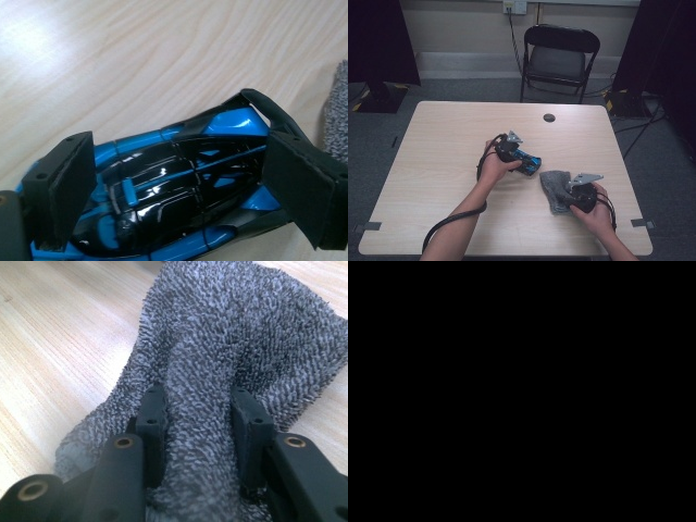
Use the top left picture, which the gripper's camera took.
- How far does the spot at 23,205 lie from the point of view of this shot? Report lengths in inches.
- 2.3in
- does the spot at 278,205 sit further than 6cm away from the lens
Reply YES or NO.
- YES
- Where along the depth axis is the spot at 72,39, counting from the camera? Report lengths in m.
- 0.184m
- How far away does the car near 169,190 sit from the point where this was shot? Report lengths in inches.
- 3.8in
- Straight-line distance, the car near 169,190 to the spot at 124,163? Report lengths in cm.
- 2.5cm
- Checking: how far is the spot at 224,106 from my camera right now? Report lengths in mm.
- 130mm
